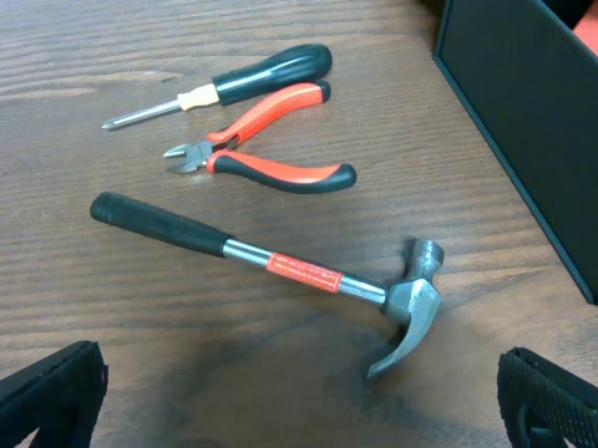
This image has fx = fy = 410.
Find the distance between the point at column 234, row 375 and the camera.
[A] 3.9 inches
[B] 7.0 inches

B

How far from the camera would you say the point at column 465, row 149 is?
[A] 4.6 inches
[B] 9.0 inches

B

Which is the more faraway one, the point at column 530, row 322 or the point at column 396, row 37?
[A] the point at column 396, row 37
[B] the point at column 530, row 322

A

